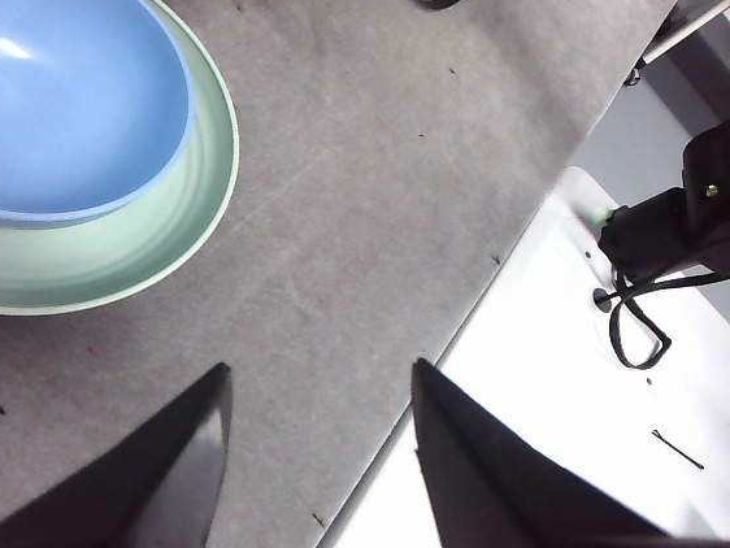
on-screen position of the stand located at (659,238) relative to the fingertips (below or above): Above.
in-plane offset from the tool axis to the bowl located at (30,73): Left: 14.0 cm, then up: 4.5 cm.
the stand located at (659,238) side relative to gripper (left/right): Right.
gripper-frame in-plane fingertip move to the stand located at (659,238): Right: 25.2 cm, then down: 8.7 cm.
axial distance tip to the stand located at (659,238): 31.5 cm.
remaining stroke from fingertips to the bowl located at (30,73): 18.5 cm.
